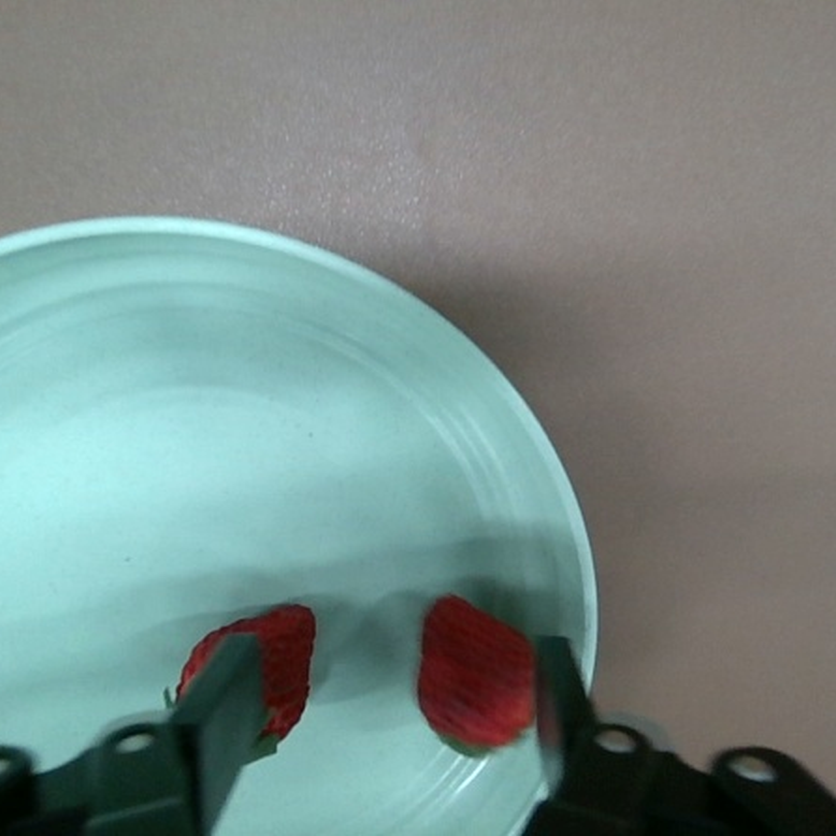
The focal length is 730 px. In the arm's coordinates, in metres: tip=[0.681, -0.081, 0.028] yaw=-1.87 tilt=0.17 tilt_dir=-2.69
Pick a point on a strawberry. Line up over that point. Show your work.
Strawberry: pixel (475, 663)
Going straight down, the gripper lands at: (390, 604)
Offset right in the image: about 0.019 m
Offset up in the image: about -0.006 m
Image right, in the arm's axes = (cos(yaw), sin(yaw)) = (cos(-1.87), sin(-1.87)) = (-0.295, -0.956)
Image up, in the arm's axes = (-sin(yaw), cos(yaw)) = (0.956, -0.295)
Move = offset right * image right + offset up * image up = 0.019 * (-0.295, -0.956) + (-0.006) * (0.956, -0.295) = (-0.011, -0.016) m
New position = tip + move = (0.681, -0.081) + (-0.011, -0.016) = (0.670, -0.097) m
Length of the move = sqrt((-0.011)^2 + (-0.016)^2) = 0.019 m
Lined up before moving (within 0.02 m)? 0.019 < 0.02, so yes
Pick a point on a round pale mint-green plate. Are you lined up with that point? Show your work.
Round pale mint-green plate: pixel (126, 434)
Going straight down, the gripper lands at: (390, 604)
Offset right in the image: about -0.063 m
Offset up in the image: about 0.050 m
Image right, in the arm's axes = (cos(yaw), sin(yaw)) = (cos(-1.87), sin(-1.87)) = (-0.295, -0.956)
Image up, in the arm's axes = (-sin(yaw), cos(yaw)) = (0.956, -0.295)
Move = offset right * image right + offset up * image up = -0.063 * (-0.295, -0.956) + 0.050 * (0.956, -0.295) = (0.066, 0.045) m
New position = tip + move = (0.681, -0.081) + (0.066, 0.045) = (0.747, -0.036) m
Length of the move = sqrt(0.066^2 + 0.045^2) = 0.080 m
Lined up (within 0.02 m)? 0.080 >= 0.02, so no
